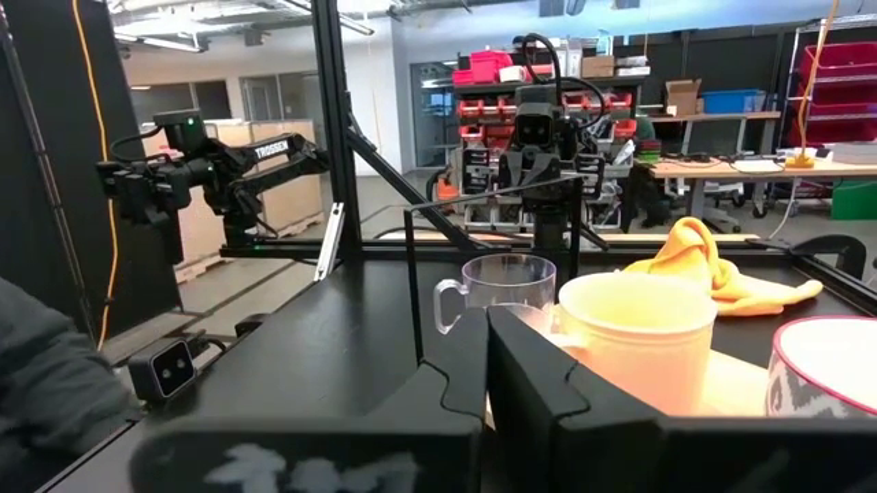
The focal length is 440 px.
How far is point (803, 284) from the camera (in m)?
0.555
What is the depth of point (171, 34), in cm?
435.1
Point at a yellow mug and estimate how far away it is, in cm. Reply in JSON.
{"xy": [637, 317], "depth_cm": 28.7}
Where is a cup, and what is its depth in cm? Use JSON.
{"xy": [500, 269], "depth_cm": 36.4}
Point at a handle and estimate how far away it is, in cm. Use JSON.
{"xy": [446, 285], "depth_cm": 33.3}
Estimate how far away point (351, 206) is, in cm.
78.6
